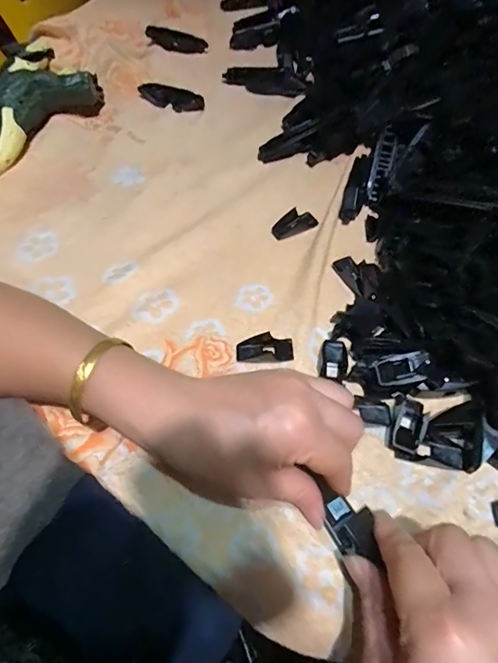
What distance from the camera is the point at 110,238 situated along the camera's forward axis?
1.208ft

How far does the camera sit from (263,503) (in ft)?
0.810

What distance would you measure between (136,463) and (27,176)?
332 millimetres

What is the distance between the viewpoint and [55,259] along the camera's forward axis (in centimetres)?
35.4

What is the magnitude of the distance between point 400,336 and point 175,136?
33.4 centimetres

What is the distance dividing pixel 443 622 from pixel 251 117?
1.607ft

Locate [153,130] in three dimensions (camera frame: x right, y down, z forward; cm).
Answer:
(-10.9, -23.1, 46.4)

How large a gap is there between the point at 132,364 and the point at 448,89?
0.370m

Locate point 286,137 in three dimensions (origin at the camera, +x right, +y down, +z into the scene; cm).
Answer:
(3.9, -20.4, 42.5)

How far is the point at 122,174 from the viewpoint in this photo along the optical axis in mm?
416

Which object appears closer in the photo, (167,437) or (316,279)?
(167,437)

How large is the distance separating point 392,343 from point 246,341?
10.6 centimetres

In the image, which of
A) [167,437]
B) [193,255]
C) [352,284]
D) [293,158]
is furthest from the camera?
[293,158]

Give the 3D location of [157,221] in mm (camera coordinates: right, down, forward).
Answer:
(-86, -103, 380)

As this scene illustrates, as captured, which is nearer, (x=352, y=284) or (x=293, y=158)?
(x=352, y=284)

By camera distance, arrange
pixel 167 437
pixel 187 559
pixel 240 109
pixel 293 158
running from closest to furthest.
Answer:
pixel 167 437 → pixel 187 559 → pixel 293 158 → pixel 240 109

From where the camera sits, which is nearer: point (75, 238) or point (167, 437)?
point (167, 437)

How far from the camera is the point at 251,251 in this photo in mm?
365

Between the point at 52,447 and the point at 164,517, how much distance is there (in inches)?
36.64

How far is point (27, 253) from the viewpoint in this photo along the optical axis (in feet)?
1.174

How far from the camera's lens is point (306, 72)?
507 millimetres

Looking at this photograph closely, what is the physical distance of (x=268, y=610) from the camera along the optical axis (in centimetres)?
22.2

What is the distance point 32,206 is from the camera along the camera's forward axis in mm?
389
